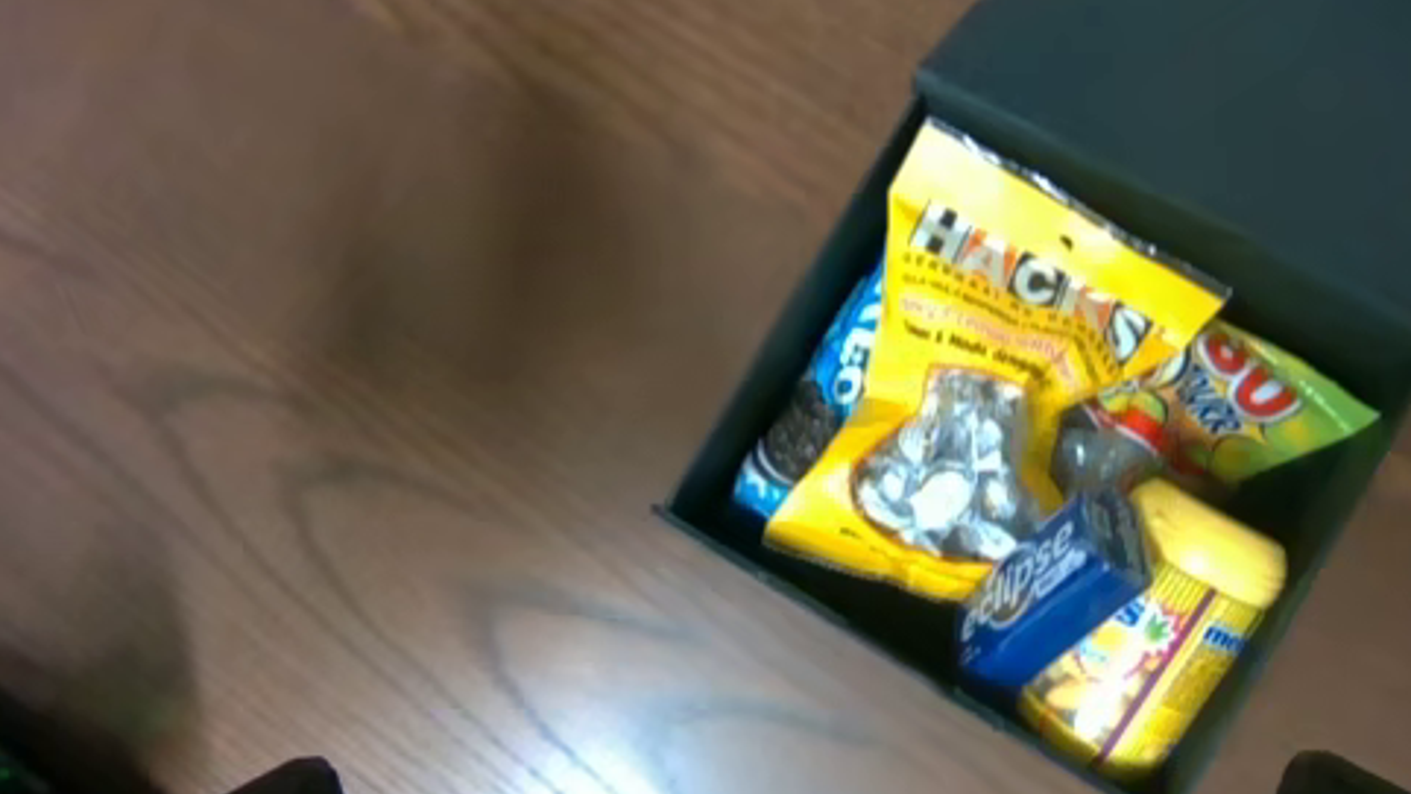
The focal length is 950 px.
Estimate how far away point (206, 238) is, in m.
0.467
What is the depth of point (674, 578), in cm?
40.8
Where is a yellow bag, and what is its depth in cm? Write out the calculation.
Pixel: (1034, 306)
Opposite edges: (872, 576), (1076, 207)
Span in the image = √((1076 - 872)² + (576 - 207)²) = 422 px
Actual span ≈ 14.3 cm
Distance from the camera = focal length × actual span / span in the image = 950 × 14.3 / 422 = 32.2 cm
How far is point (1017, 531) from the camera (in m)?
0.326
